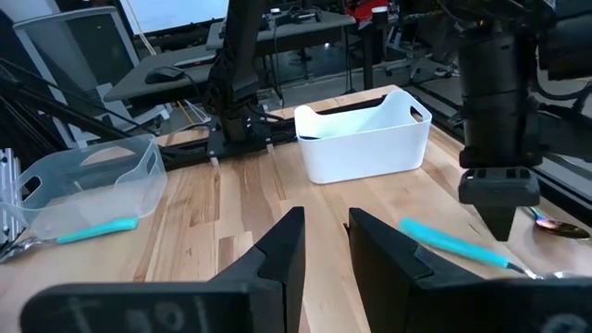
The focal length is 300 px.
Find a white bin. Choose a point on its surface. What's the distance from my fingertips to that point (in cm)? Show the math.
Where the fingertips would meet: pixel (331, 217), depth ≈ 10.9 cm
White bin: pixel (364, 142), depth ≈ 42.1 cm
Ahead = object depth - fingertip depth = 42.1 - 10.9 = 31.2 cm
Right of the fingertips ≈ 7.8 cm
Down from the fingertips ≈ -5.1 cm
Straight-line distance = √(ahead² + right² + down²) = √(31.2² + 7.8² + (-5.1)²) = 32.6 cm
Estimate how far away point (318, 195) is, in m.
0.440
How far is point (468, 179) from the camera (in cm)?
26.0
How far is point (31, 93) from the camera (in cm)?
45.7
